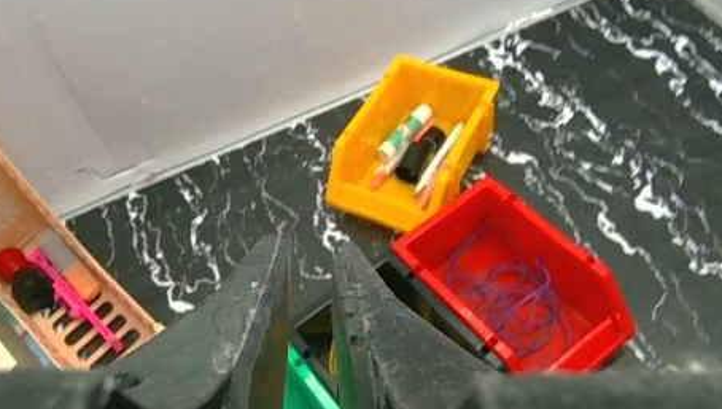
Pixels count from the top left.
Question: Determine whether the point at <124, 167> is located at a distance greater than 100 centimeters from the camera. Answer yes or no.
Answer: no

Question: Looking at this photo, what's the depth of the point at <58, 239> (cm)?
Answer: 73.5

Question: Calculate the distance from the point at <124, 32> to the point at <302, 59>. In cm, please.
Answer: 21.0

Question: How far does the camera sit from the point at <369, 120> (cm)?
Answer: 73.7

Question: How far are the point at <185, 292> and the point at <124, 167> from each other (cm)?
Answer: 18.9

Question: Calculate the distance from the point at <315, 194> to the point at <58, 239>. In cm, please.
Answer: 28.6

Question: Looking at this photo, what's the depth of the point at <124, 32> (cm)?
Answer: 67.5

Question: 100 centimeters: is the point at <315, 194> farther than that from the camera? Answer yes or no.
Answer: no

